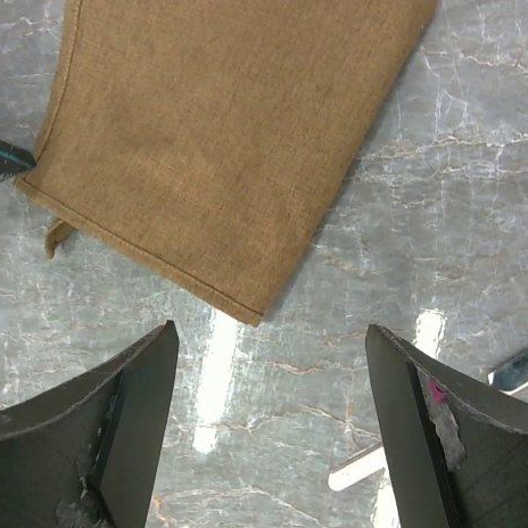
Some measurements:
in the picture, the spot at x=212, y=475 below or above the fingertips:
below
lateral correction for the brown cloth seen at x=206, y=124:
46 millimeters left
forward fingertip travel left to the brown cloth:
202 millimeters
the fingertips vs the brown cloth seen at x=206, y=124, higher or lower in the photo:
lower
